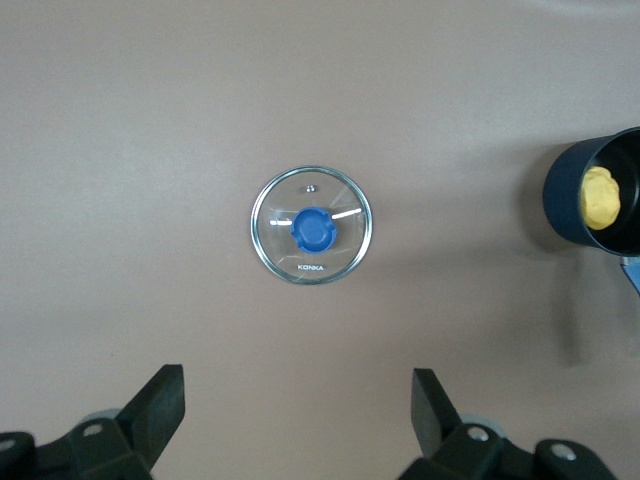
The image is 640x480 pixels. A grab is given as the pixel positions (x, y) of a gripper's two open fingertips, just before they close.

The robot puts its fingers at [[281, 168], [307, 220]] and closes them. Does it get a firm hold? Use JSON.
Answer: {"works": false, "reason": "finger_hits_object"}

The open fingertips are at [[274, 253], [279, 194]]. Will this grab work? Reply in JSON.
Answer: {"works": false, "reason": "misses"}

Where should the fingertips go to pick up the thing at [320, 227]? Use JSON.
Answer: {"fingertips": [[287, 241], [337, 216]]}

